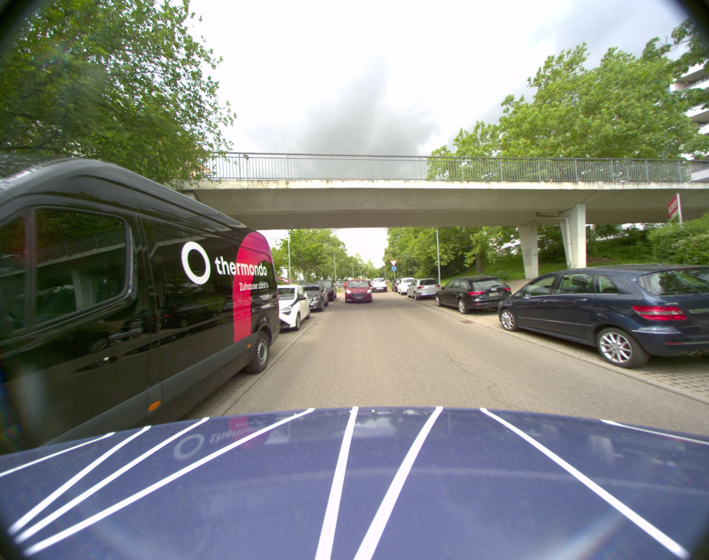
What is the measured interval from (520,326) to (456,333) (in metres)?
1.61

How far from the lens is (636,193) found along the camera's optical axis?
12.6 meters

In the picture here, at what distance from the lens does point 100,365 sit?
5.26ft

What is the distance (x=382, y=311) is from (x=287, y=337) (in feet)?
19.8

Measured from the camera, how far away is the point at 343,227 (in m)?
14.7

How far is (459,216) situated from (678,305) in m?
12.2

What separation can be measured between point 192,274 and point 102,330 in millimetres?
1059

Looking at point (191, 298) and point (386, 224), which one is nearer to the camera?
point (191, 298)

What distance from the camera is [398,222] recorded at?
1476cm

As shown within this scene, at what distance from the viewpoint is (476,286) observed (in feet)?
31.7

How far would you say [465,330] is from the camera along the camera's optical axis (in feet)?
25.2

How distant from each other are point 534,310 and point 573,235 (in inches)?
444

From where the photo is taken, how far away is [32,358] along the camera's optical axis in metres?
1.32

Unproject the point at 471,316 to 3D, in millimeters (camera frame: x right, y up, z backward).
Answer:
(4564, -1332, -9867)

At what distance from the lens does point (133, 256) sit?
6.43 feet

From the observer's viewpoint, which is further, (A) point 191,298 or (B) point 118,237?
(A) point 191,298

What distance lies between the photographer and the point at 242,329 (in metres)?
3.59

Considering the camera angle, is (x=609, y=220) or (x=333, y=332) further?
(x=609, y=220)

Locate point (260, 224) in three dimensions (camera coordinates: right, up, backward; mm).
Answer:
(-5243, 3189, -13748)

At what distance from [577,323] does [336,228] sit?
12098 mm

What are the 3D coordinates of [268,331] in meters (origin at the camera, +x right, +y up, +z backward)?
(-1.65, -0.93, -4.71)

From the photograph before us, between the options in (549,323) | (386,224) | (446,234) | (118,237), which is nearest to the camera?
(118,237)

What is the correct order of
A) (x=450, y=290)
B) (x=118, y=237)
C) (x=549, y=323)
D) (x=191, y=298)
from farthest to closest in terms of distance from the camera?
1. (x=450, y=290)
2. (x=549, y=323)
3. (x=191, y=298)
4. (x=118, y=237)
